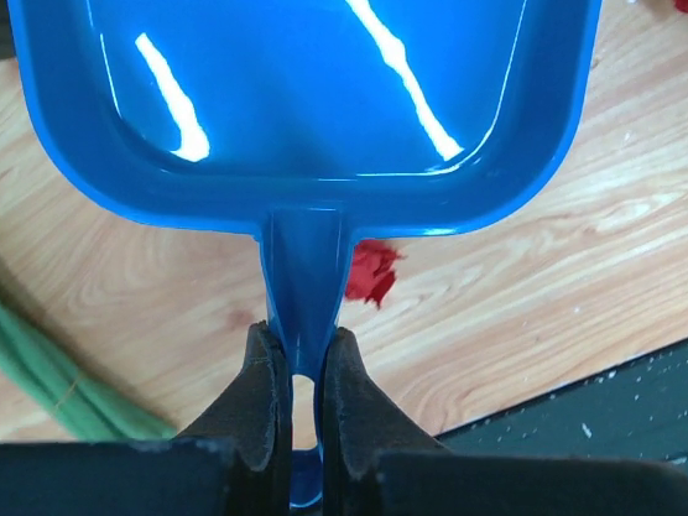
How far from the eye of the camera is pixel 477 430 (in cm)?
30.5

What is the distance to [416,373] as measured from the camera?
299 millimetres

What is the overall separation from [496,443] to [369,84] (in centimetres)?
24.4

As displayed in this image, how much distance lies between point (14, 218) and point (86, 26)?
21.9 cm

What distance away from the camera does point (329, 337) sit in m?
0.126

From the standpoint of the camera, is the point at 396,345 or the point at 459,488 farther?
the point at 396,345

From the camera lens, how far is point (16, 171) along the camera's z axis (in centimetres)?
28.5

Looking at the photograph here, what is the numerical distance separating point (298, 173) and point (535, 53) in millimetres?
61

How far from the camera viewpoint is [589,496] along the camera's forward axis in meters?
0.032

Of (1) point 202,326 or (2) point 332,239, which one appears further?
(1) point 202,326

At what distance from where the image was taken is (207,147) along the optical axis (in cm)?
13.3

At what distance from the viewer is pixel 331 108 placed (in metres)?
0.131

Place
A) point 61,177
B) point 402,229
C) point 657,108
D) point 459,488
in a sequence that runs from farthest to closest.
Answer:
point 61,177 > point 657,108 > point 402,229 > point 459,488

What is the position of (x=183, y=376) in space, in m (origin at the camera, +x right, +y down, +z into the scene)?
(-0.097, 0.072, 0.316)

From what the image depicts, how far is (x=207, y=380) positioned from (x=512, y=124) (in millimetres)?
245

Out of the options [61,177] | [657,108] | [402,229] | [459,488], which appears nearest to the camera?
[459,488]

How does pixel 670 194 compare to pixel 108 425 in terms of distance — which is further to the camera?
pixel 108 425

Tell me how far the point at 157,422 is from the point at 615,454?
0.266 m

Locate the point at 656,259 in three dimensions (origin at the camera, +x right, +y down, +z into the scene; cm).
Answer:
(15.1, 0.1, 26.7)

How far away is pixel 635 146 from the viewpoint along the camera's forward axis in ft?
0.826

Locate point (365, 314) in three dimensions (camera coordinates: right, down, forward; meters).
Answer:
(0.011, 0.031, 0.291)

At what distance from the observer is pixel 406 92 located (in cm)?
13.0

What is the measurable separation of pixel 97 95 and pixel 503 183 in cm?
9.7
